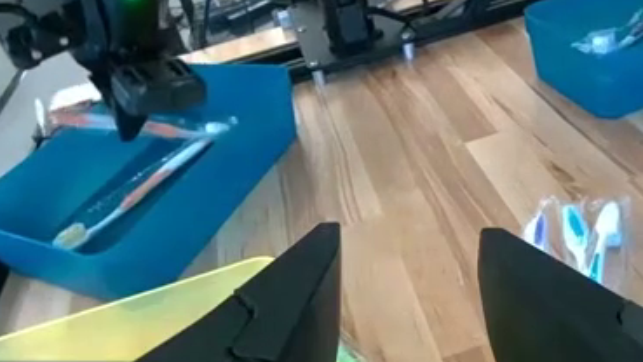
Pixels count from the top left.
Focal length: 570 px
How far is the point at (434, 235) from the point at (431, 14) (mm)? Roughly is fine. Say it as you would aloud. three hundred forty-nine millimetres
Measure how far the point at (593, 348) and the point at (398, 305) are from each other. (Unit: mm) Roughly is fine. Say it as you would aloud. three hundred twelve millimetres
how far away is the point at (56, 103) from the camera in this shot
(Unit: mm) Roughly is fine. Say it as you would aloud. seven hundred thirty-four millimetres
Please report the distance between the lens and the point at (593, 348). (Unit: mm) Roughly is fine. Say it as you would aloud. sixty-three millimetres
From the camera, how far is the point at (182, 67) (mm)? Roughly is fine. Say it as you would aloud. four hundred five millimetres
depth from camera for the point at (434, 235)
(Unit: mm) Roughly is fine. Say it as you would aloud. four hundred ten millimetres
